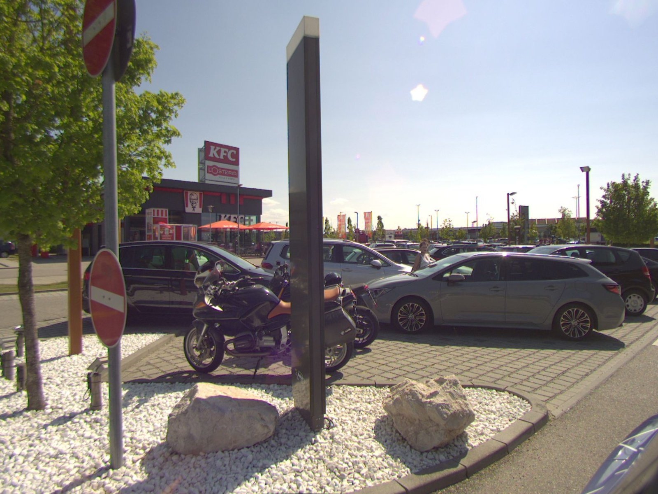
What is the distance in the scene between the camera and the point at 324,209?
10.4 feet

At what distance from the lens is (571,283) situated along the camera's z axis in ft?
23.4

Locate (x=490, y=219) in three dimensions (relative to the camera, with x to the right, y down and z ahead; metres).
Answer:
(30.61, -5.13, 79.77)

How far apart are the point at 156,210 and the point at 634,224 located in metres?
30.4

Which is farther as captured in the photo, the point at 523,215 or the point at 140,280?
the point at 523,215

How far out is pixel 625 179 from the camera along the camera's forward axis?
23863 mm

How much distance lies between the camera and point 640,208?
23.4 meters

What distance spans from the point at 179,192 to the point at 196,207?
1942mm

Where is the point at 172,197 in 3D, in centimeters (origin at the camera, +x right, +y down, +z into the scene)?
(-1433, -430, 3630)

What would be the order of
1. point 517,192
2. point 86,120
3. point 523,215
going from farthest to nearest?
point 523,215, point 517,192, point 86,120

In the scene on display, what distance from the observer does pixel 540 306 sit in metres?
7.11

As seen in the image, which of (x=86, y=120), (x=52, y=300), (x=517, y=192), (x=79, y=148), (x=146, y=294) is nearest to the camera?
(x=79, y=148)

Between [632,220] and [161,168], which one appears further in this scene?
[632,220]

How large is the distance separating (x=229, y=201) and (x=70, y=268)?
36403 mm

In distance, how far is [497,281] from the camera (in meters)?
7.17

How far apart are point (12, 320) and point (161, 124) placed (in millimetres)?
7035

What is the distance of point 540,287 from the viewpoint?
7142 mm

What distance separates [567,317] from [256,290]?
5.50 m

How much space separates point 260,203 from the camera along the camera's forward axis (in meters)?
43.2

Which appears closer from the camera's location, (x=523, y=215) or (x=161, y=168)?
(x=161, y=168)

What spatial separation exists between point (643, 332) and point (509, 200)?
34.7m

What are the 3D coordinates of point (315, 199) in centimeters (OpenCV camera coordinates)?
(-11, -35, 309)

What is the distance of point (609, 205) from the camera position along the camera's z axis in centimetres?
2419
